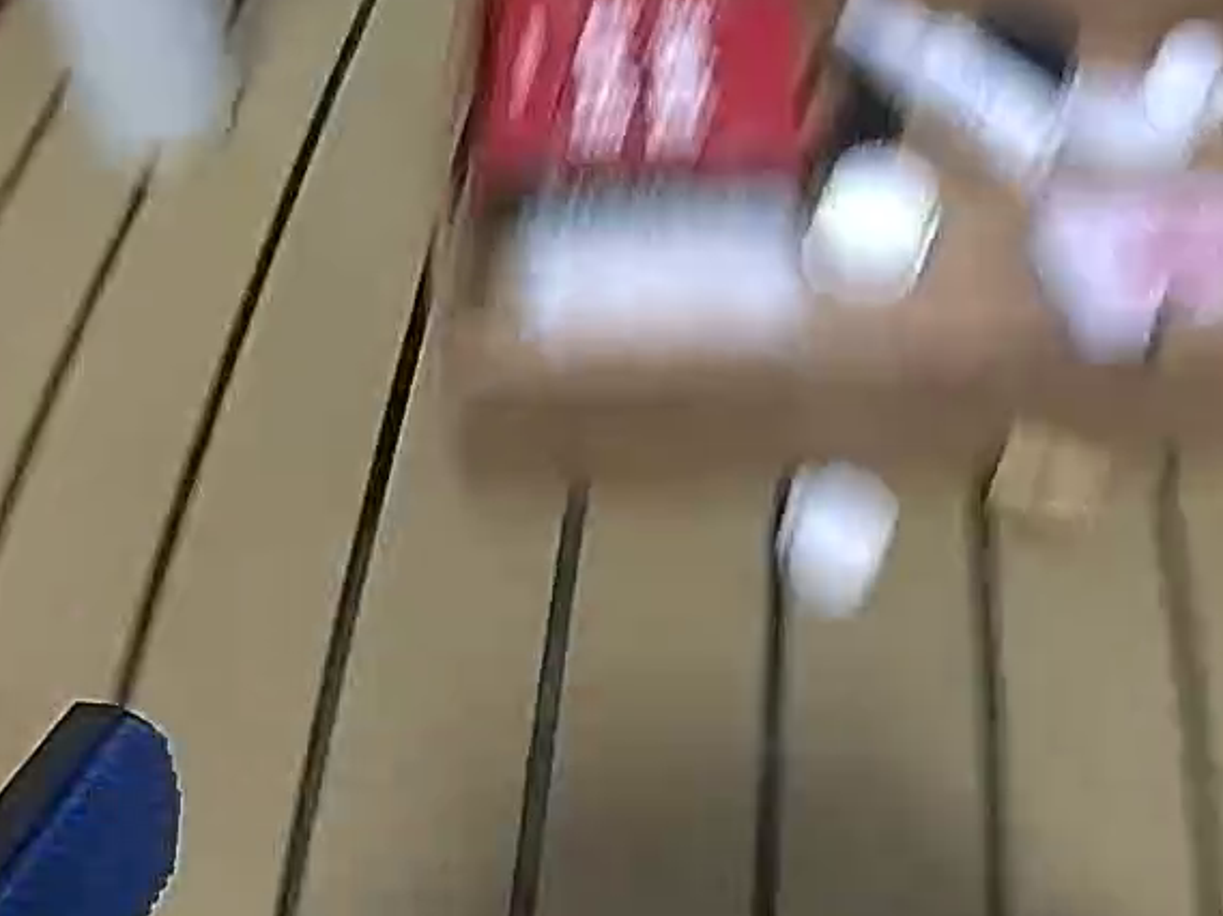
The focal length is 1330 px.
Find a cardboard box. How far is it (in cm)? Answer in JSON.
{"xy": [966, 345], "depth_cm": 33.2}
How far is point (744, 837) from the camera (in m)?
0.314
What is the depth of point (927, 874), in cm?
30.9
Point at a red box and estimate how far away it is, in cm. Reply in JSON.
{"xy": [643, 76], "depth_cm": 43.7}
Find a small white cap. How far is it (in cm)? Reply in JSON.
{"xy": [837, 532], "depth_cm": 35.6}
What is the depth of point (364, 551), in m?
0.362
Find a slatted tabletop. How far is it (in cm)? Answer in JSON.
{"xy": [654, 904], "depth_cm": 30.1}
